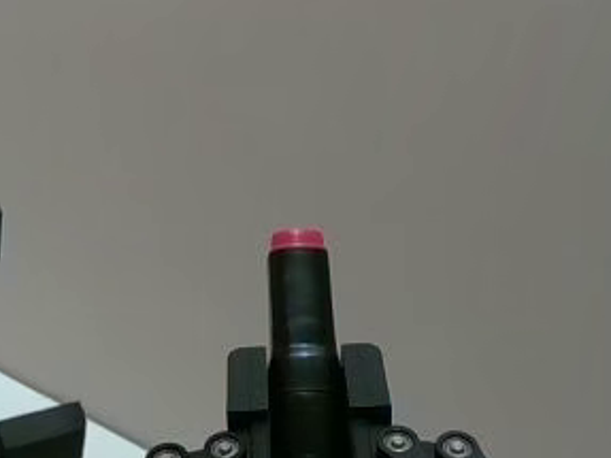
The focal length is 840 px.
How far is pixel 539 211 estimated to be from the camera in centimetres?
33.0

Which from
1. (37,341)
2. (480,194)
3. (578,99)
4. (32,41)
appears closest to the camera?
(578,99)

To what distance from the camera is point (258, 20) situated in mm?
361

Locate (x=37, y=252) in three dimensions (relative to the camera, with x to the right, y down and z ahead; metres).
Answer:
(-0.147, 0.012, 0.461)

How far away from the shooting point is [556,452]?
35.6cm

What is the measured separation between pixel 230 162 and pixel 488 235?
122mm

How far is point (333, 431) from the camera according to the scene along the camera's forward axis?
14.6 centimetres

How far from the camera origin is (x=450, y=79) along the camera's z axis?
13.00 inches

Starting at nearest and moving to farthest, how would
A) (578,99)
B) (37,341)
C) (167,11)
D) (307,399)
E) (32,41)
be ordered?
(307,399), (578,99), (167,11), (32,41), (37,341)

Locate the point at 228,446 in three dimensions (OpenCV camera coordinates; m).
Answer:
(-0.012, 0.034, 0.140)

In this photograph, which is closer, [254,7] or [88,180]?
[254,7]

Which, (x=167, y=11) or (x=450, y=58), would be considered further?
(x=167, y=11)

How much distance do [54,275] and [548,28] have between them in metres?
0.292

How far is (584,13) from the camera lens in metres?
0.300

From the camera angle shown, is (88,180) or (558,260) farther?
(88,180)

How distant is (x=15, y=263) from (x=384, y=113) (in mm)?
240

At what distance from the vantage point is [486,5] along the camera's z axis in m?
0.315

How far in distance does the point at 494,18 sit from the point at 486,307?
0.118 m

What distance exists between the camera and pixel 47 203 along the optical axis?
0.448m

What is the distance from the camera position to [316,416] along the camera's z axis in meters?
0.146

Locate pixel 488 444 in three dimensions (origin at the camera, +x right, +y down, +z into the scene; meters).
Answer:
(0.077, 0.089, 0.369)

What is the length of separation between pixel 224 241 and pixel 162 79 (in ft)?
0.270

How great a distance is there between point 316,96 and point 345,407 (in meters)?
0.229
